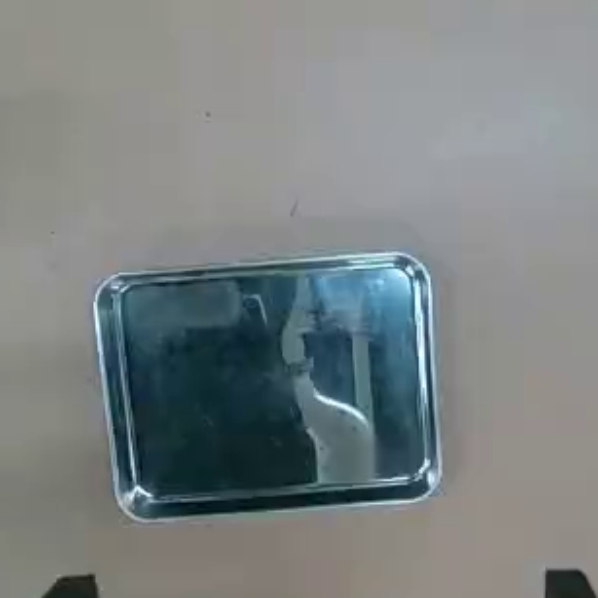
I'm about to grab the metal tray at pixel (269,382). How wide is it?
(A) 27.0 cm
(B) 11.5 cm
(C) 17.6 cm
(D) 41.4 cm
A

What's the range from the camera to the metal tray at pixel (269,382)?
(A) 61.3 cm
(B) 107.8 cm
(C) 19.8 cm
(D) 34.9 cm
A

